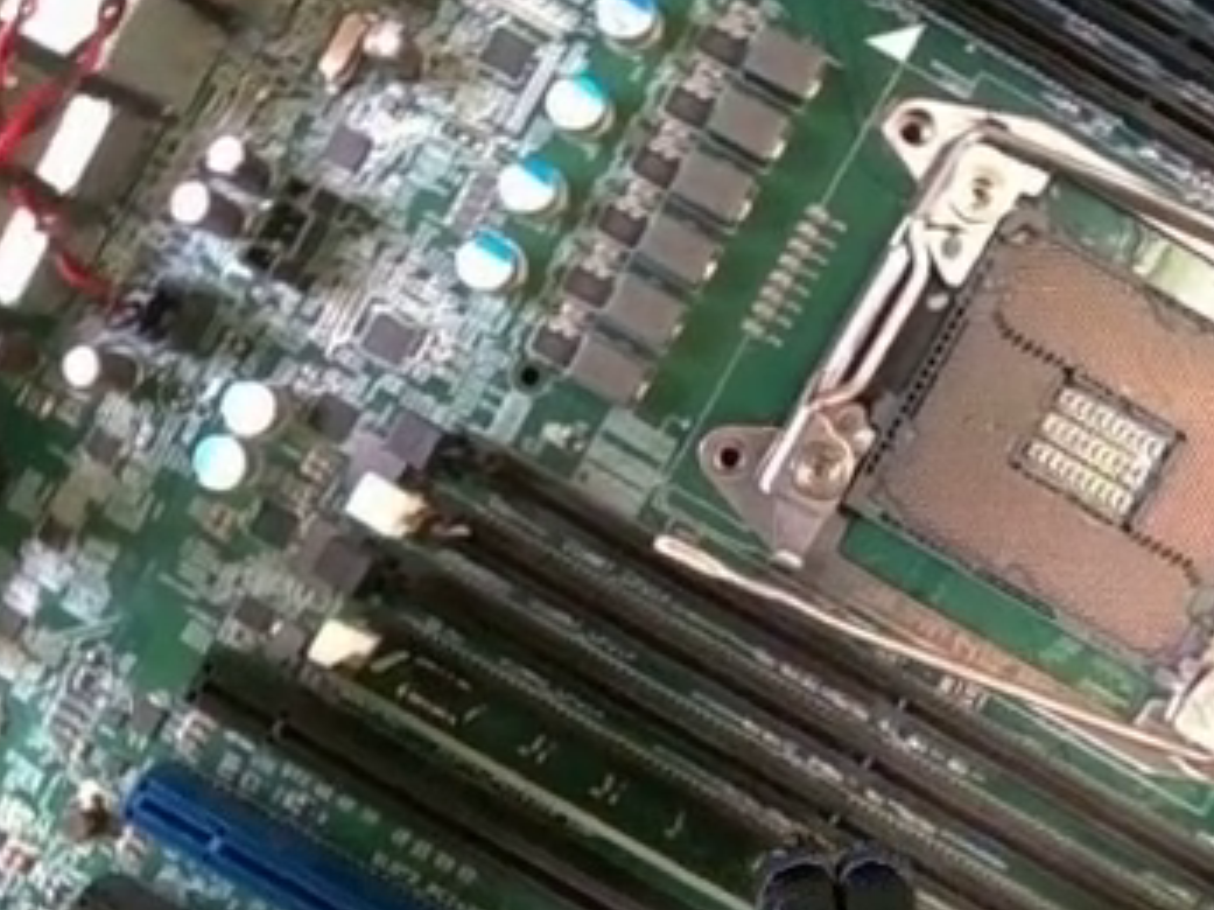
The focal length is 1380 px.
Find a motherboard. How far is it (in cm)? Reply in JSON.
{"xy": [690, 358], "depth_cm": 20.7}
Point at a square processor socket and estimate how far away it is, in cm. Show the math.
Pixel: (1096, 446)
Endpoints: (1021, 593), (1176, 306)
Apparent size = √((1176 - 1021)² + (593 - 306)²) = 326 px
True size ≈ 4.8 cm
Distance from the camera = focal length × true size / apparent size = 1380 × 4.8 / 326 = 20.3 cm
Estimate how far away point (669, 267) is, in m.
0.201
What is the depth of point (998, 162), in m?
0.203
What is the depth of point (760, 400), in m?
0.207
